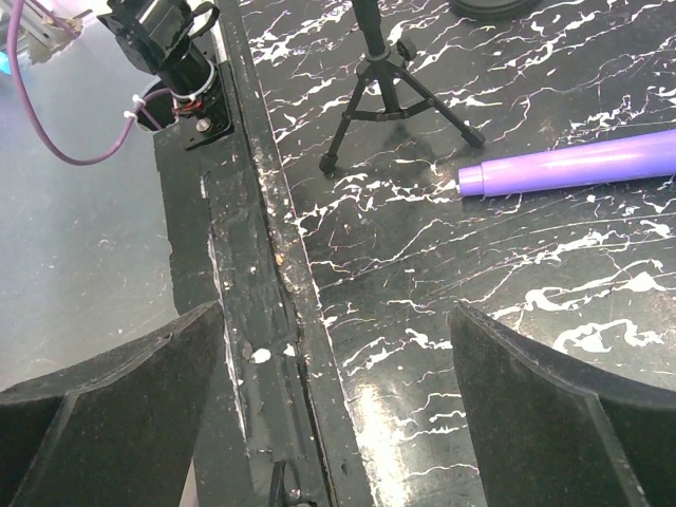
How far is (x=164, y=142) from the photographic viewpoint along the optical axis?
54.0 centimetres

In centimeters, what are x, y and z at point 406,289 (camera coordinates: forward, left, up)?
(37.3, -6.1, -2.9)

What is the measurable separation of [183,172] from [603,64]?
46.7 centimetres

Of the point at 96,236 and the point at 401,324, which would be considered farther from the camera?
the point at 96,236

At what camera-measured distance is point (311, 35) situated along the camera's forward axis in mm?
527

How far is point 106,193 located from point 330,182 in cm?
31.2

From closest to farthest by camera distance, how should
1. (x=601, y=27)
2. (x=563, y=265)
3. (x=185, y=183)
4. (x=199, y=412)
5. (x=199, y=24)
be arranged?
(x=199, y=412), (x=563, y=265), (x=601, y=27), (x=185, y=183), (x=199, y=24)

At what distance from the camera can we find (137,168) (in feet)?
1.763

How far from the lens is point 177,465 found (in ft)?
0.359

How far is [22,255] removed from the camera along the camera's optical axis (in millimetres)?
548

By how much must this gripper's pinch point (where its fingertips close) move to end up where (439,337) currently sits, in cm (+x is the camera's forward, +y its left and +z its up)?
(20.1, -8.7, -4.8)

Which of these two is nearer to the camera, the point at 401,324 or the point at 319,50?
the point at 401,324

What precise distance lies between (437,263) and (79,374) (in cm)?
32.4

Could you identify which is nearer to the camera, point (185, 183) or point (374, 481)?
point (374, 481)

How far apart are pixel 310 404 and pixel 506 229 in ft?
0.764

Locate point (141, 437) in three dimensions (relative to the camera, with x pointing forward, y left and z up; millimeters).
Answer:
(89, 43, -39)

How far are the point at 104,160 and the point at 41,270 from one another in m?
0.166

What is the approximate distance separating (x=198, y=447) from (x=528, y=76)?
48.1 centimetres

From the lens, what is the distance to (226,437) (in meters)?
0.374

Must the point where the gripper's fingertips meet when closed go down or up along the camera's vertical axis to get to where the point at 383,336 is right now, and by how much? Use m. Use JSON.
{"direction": "down", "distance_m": 0.049}

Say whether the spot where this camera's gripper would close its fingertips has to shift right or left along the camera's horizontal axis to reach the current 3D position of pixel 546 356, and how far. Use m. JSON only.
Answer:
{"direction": "right", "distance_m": 0.049}

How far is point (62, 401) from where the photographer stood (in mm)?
65

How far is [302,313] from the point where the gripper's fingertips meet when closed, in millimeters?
256

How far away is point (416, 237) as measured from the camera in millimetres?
388

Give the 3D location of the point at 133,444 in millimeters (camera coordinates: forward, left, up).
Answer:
(86, 43, -39)

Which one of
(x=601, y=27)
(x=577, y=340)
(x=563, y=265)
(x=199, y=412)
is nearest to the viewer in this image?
(x=199, y=412)

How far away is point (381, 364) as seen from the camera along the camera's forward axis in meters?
0.357
